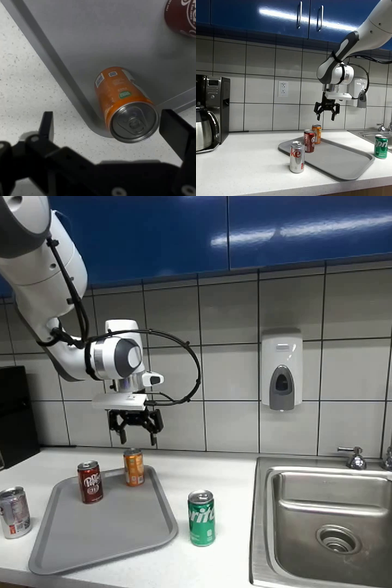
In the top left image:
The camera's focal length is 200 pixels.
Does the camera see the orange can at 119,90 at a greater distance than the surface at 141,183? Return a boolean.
true
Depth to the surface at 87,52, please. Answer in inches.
about 11.0 inches
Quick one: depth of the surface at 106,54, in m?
about 0.284 meters
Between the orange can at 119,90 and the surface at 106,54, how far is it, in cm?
about 7.8 centimeters
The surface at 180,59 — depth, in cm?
about 30.8 centimeters
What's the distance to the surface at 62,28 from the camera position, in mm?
about 257 millimeters
